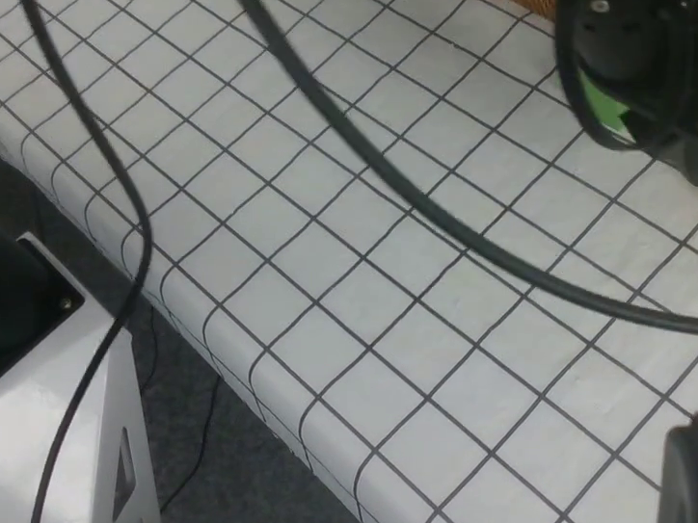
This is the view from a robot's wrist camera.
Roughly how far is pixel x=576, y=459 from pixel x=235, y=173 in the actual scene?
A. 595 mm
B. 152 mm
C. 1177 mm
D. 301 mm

D. 301 mm

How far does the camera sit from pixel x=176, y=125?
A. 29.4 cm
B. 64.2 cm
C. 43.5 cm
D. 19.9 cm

B. 64.2 cm

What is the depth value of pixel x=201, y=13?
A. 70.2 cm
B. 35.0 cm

A. 70.2 cm

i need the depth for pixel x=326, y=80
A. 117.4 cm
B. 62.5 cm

B. 62.5 cm

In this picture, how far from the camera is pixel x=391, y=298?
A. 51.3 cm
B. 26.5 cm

A. 51.3 cm

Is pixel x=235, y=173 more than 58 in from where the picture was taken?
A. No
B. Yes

A. No

